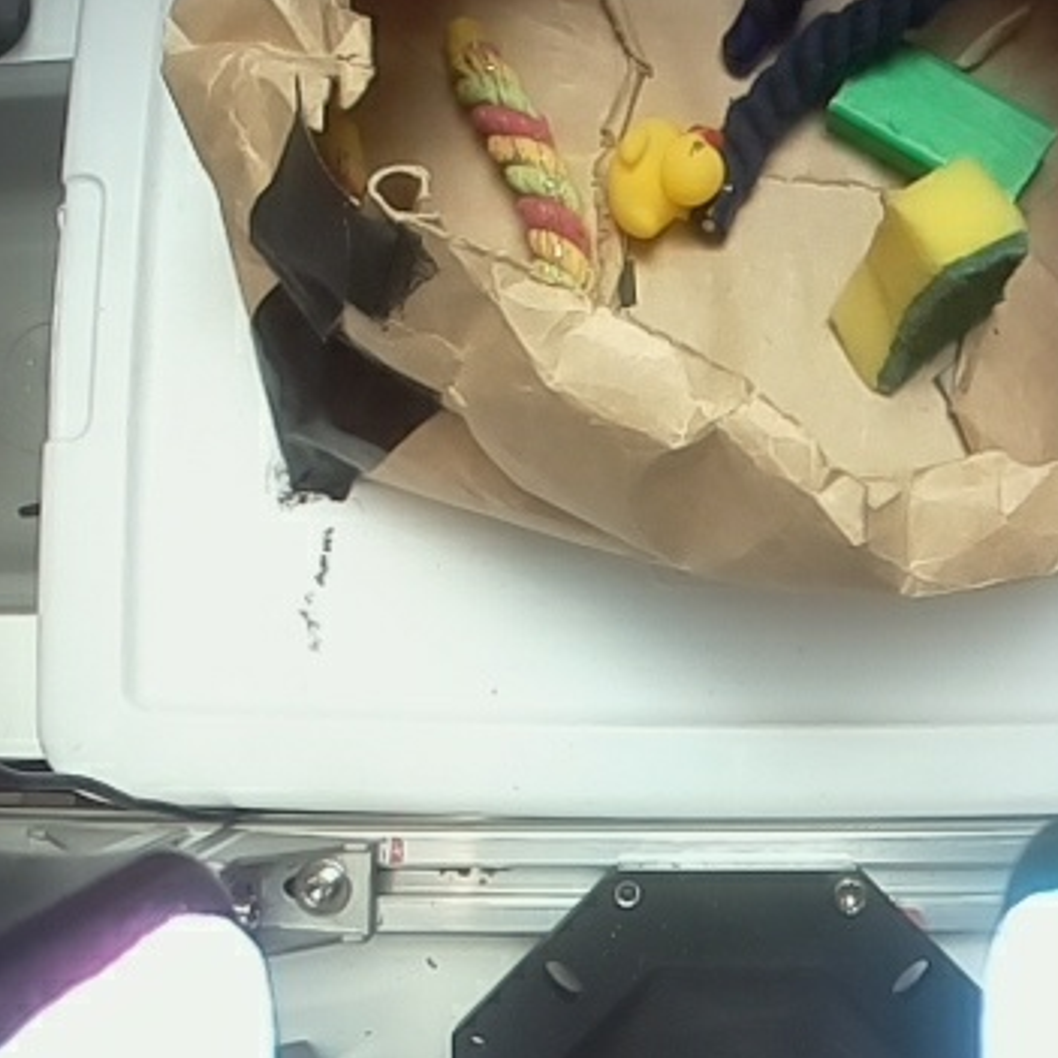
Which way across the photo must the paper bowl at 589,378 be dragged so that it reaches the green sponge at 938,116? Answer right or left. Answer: right
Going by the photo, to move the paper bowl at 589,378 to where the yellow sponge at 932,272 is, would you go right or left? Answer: right
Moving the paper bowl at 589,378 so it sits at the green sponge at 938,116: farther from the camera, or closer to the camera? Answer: farther
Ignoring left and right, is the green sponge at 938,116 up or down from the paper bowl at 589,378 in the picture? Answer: up
